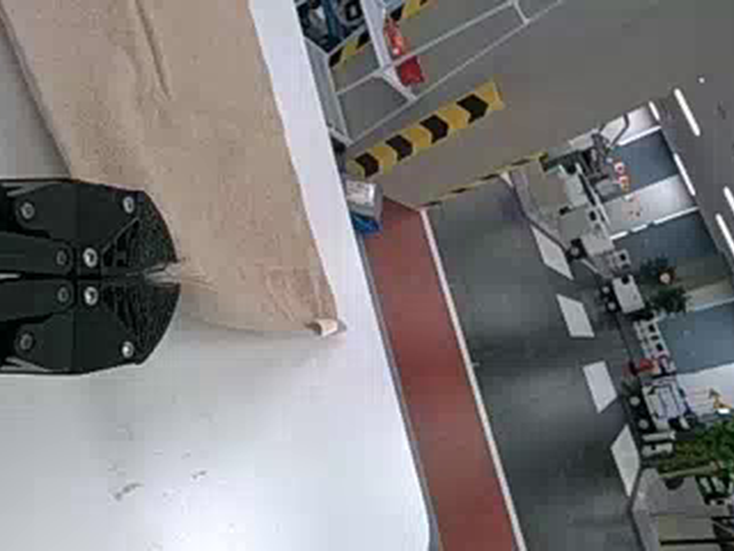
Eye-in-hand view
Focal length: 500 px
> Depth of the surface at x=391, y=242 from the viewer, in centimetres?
about 272.2 cm
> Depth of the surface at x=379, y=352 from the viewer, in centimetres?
about 53.8 cm
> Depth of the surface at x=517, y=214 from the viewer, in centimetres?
about 611.9 cm
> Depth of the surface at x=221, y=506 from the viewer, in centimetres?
about 31.0 cm
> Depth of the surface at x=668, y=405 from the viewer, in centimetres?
about 809.1 cm
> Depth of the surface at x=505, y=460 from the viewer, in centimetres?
about 301.8 cm
